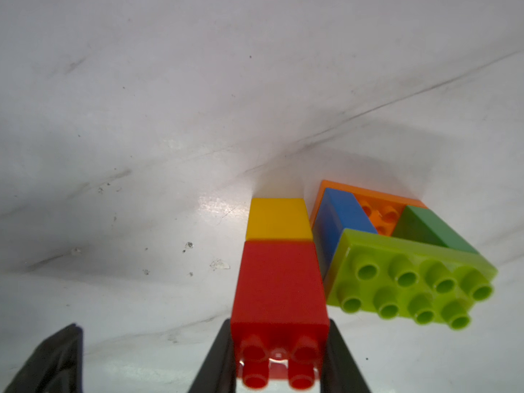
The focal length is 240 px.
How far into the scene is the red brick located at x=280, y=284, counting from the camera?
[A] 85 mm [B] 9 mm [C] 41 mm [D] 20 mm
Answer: A
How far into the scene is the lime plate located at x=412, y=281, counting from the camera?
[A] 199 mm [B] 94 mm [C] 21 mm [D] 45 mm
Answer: B
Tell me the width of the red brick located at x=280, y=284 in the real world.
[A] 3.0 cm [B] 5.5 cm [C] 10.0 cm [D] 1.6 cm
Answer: A
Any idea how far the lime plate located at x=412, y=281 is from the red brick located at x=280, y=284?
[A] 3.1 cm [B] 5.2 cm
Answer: B
